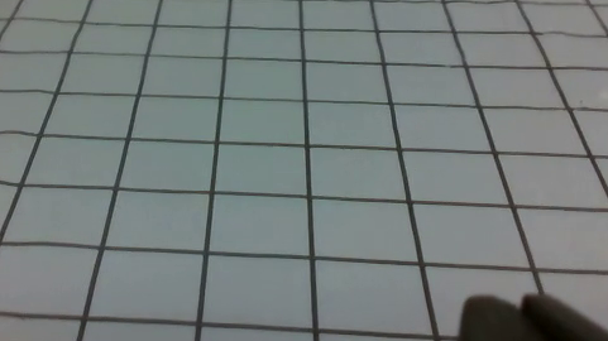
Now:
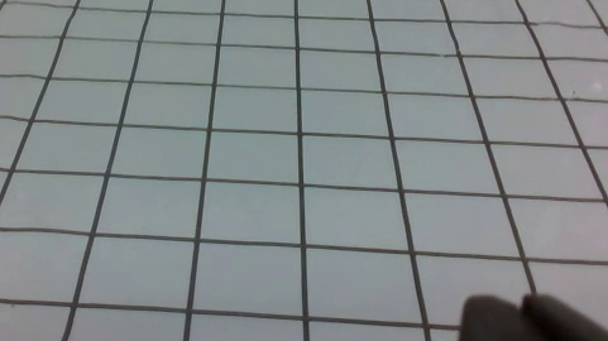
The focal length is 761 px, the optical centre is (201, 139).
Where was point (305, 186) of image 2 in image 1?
[313, 198]
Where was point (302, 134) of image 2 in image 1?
[310, 146]
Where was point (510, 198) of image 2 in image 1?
[518, 209]
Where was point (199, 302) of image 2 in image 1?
[208, 315]
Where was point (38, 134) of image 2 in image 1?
[47, 149]
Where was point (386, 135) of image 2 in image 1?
[393, 147]
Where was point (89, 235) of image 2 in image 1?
[98, 249]
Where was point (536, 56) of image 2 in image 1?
[542, 65]
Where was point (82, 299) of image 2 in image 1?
[92, 313]
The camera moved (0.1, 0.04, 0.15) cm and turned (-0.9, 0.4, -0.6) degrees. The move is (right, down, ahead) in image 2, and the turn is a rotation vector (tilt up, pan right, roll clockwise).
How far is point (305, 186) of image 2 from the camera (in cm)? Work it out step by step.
In image 1: (313, 198)
Lens distortion: small
Corrected for the turn = (313, 198) rotated by (0.9, -0.4, 0.6) degrees = (307, 187)
Shift in x = 307 - 305 = 2 px, too small to triangulate
Depth ≈ 34.8 cm
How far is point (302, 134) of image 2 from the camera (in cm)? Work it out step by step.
In image 1: (310, 146)
Lens distortion: small
Corrected for the turn = (310, 146) rotated by (0.9, -0.4, 0.6) degrees = (305, 135)
Shift in x = 305 - 302 = 3 px, too small to triangulate
Depth ≈ 37.5 cm
